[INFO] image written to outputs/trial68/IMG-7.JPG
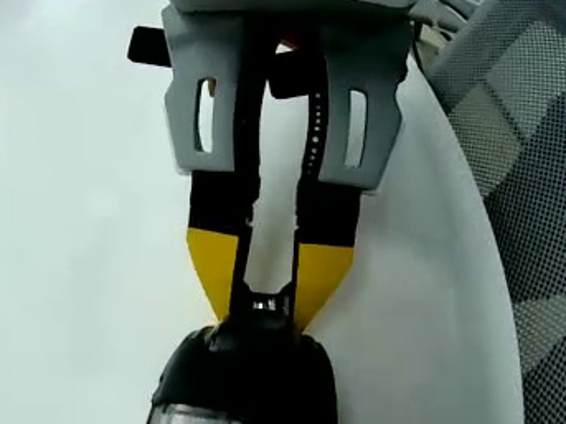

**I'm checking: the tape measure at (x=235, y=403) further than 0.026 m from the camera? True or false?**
True

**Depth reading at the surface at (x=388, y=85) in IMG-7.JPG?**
0.117 m

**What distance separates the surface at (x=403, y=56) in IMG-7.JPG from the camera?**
0.113 m

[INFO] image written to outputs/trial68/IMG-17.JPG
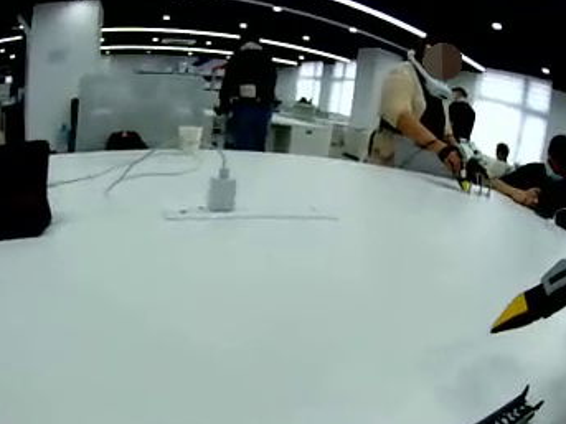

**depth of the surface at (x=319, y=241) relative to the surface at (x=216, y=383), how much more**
0.279 m

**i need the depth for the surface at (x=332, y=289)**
0.371 m

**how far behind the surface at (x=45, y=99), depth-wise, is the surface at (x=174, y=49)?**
1.433 m

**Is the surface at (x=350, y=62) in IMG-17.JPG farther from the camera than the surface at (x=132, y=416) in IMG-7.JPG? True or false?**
True

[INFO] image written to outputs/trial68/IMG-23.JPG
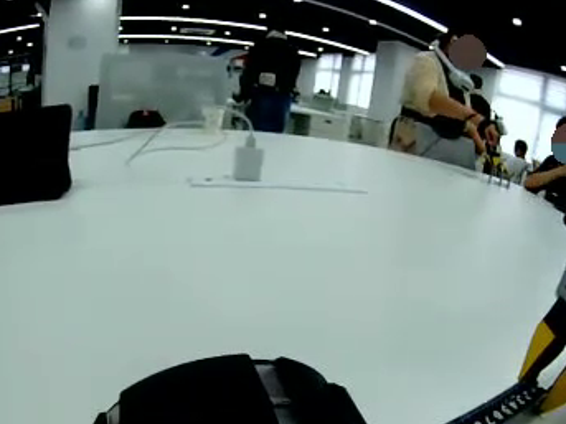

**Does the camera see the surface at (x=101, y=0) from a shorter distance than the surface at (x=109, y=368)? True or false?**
False

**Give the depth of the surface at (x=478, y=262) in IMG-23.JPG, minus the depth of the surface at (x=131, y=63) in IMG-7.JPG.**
0.110 m

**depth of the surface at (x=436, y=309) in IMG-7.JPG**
0.167 m

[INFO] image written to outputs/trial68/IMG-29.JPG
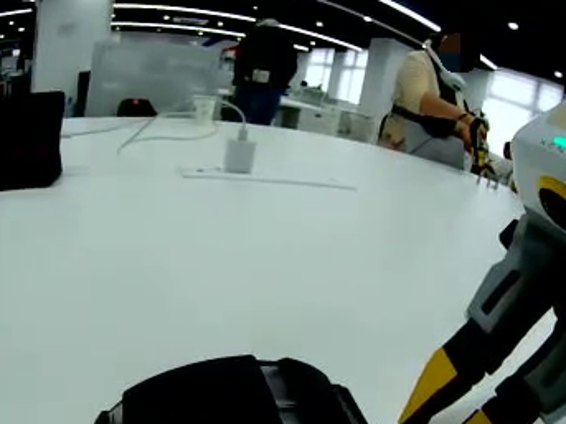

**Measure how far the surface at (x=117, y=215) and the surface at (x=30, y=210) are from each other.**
0.104 m

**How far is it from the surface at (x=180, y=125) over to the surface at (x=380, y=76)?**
5.843 m

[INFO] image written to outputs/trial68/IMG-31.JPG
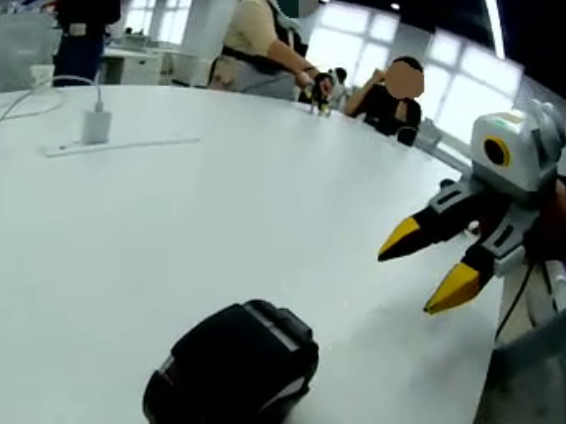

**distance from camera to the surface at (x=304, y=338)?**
0.142 m

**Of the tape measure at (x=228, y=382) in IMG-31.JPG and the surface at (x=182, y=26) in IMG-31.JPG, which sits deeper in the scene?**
The surface at (x=182, y=26) in IMG-31.JPG

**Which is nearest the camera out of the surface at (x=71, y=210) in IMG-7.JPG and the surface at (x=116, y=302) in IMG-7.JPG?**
The surface at (x=116, y=302) in IMG-7.JPG

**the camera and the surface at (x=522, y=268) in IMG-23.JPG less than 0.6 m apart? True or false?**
True

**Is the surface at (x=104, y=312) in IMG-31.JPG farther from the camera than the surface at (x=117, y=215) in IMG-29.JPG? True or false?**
False

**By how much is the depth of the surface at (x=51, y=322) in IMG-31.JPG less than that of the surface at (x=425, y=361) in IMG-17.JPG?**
0.085 m

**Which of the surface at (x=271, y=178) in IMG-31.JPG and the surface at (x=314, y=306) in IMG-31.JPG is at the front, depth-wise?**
The surface at (x=314, y=306) in IMG-31.JPG

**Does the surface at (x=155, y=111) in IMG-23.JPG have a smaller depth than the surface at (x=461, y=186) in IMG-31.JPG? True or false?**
False

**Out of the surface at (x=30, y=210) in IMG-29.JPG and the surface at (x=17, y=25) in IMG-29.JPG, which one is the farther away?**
The surface at (x=17, y=25) in IMG-29.JPG

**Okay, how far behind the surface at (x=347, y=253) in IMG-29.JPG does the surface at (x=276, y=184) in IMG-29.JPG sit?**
0.172 m

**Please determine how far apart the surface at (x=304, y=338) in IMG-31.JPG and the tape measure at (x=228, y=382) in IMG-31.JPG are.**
0.040 m

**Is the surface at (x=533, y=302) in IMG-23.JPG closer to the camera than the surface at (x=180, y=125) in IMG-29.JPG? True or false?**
True

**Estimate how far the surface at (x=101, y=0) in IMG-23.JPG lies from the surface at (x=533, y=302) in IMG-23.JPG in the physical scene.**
5.571 m

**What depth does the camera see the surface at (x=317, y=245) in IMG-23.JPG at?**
0.363 m

